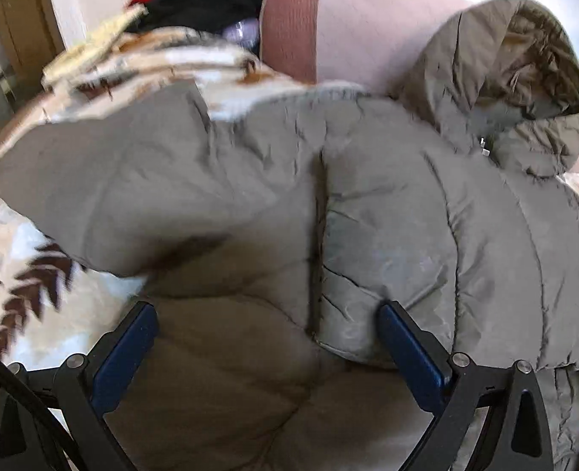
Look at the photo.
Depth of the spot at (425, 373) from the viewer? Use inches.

Roughly 2.7 inches.

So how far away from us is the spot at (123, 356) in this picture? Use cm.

Roughly 7.1 centimetres.

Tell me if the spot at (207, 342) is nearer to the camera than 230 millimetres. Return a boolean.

True

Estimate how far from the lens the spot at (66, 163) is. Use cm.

Roughly 15.1 centimetres.

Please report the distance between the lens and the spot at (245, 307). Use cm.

Roughly 11.6 centimetres.

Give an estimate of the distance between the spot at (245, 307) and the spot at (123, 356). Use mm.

Roughly 59 millimetres.

